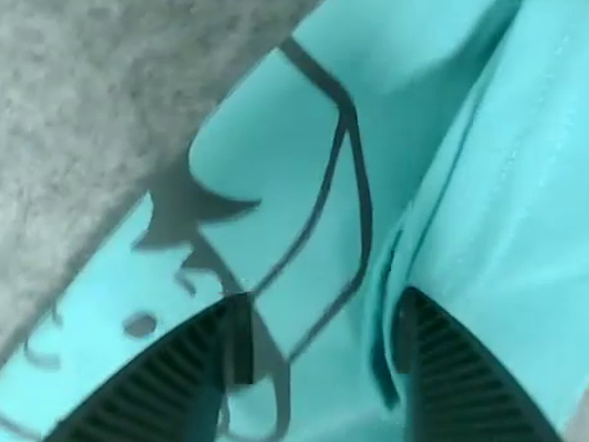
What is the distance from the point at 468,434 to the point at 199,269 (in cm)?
7.6

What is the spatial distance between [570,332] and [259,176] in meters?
0.082

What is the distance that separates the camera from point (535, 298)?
0.140 m

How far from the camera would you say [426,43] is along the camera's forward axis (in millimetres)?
128

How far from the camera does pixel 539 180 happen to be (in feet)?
0.420

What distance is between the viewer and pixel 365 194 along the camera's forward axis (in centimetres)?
13.8

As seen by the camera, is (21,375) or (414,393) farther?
(21,375)

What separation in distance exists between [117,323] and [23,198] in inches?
1.65

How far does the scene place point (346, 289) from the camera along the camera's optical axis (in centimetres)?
14.5

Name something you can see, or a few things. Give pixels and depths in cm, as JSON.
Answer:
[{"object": "dark print lines", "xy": [363, 197], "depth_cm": 13.9}]

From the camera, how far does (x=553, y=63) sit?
12.2 cm

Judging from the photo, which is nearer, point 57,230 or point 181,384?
point 181,384

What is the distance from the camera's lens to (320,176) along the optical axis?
138 millimetres

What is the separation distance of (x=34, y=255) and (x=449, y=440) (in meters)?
0.120

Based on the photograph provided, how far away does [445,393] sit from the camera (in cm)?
10.1

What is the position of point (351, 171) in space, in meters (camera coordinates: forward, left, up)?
(0.137, -0.013, 0.012)

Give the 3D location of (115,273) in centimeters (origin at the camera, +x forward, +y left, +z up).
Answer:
(14.8, 4.6, -1.3)

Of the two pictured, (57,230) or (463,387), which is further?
(57,230)
